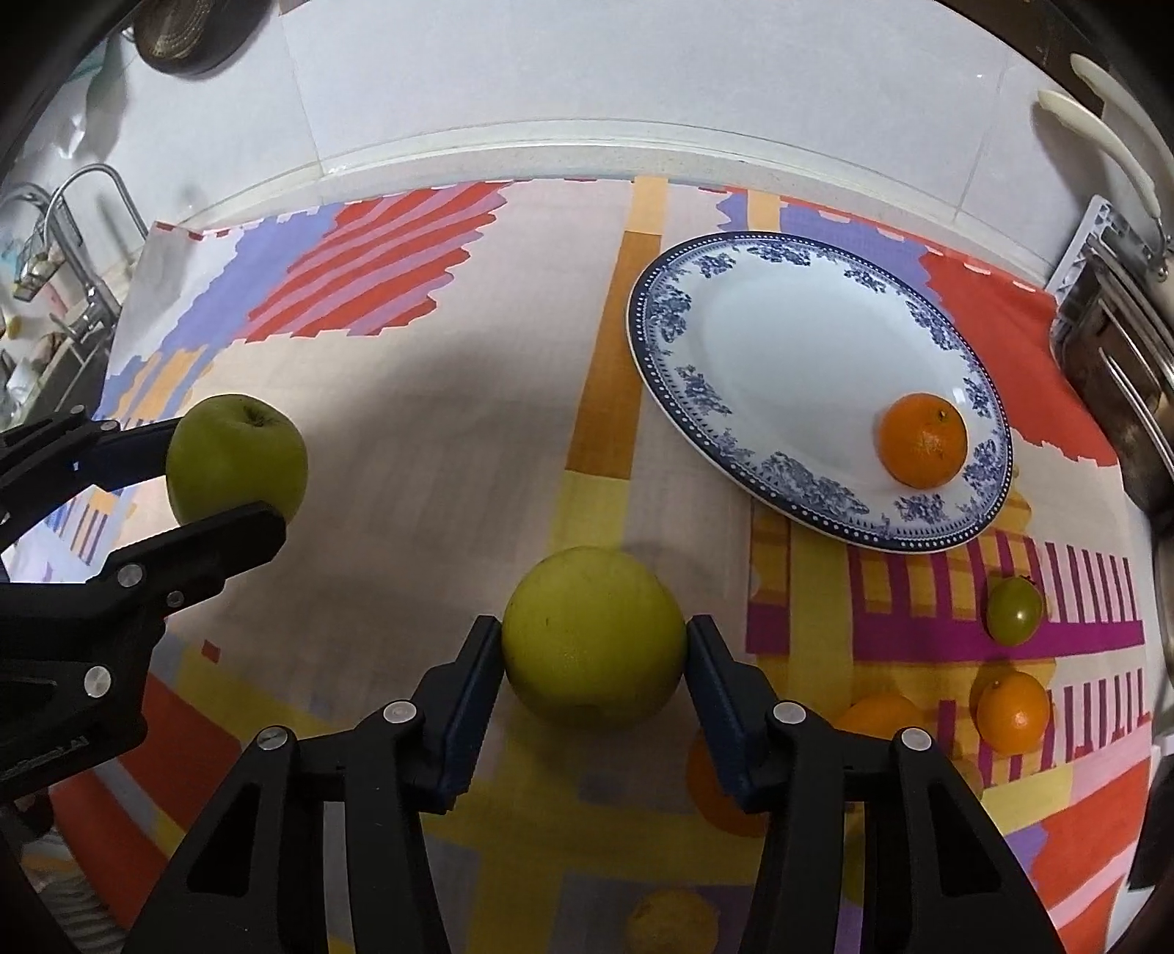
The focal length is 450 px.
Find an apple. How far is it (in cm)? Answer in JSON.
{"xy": [234, 452], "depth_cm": 9.1}
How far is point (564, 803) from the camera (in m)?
0.116
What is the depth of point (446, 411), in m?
0.189
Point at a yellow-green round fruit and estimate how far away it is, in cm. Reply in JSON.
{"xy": [593, 634], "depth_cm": 9.6}
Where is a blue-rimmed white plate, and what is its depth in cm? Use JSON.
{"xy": [776, 346], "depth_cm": 20.3}
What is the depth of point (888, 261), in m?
0.252
